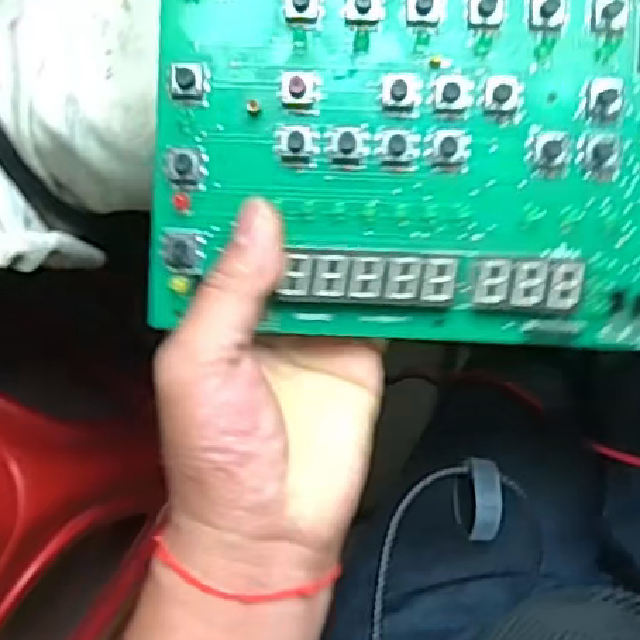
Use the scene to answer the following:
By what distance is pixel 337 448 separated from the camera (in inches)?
11.53

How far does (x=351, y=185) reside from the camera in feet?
0.957

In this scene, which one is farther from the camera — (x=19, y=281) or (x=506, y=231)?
(x=19, y=281)

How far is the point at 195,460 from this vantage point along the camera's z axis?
10.72 inches

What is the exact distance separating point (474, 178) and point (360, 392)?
8.8cm

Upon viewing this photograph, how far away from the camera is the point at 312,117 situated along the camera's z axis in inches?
11.37

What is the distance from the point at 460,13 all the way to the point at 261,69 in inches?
2.88

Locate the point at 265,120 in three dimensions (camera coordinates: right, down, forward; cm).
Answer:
(-2.0, -7.2, 29.0)

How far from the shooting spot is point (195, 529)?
279mm

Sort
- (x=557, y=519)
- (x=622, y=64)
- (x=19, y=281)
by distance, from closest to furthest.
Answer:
(x=622, y=64)
(x=557, y=519)
(x=19, y=281)

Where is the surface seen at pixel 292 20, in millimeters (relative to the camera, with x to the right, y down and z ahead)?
(-10, -107, 287)

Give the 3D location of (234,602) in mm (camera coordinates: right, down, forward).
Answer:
(-30, 98, 283)

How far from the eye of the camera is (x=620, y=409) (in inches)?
17.76

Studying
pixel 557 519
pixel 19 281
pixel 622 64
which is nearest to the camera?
pixel 622 64

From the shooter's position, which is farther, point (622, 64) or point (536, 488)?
point (536, 488)

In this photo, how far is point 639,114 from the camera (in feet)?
0.942

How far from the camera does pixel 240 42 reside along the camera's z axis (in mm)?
288

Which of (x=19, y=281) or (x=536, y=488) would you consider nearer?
(x=536, y=488)

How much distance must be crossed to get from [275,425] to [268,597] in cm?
6.1

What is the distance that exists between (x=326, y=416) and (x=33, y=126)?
0.721 ft

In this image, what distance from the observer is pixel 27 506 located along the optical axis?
24.98 inches

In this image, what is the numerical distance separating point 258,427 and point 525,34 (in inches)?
6.55

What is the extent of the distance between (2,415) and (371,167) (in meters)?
0.492
